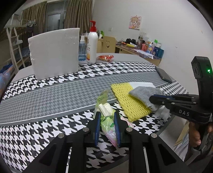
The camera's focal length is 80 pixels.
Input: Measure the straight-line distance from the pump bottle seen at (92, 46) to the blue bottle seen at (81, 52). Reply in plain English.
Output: roughly 2.9 inches
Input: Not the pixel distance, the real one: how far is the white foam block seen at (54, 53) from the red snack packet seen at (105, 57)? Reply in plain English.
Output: Around 9.9 inches.
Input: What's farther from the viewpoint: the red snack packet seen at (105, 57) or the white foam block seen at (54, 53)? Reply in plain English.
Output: The red snack packet, it's more distant.
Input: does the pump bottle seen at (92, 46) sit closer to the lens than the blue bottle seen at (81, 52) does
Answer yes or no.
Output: yes
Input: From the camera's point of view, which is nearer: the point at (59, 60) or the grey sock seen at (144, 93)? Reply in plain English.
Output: the grey sock seen at (144, 93)
